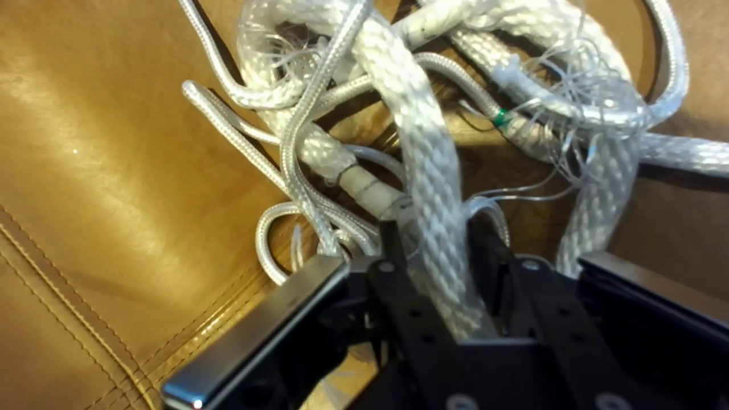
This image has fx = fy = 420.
Less than 40 centimetres between the lens and the point at (119, 175)?
Answer:
Yes.
Less than 30 centimetres between the lens and the point at (664, 94)?
Answer:
Yes.
Less than 8 centimetres between the lens and the point at (323, 324)?
Answer:
No.
Less than 30 centimetres between the lens and the point at (50, 187)?
Answer:
Yes.
Less than 50 centimetres between the lens and the point at (179, 327)?
Answer:
Yes.
Less than 10 centimetres between the lens and the point at (510, 230)?
Answer:
No.
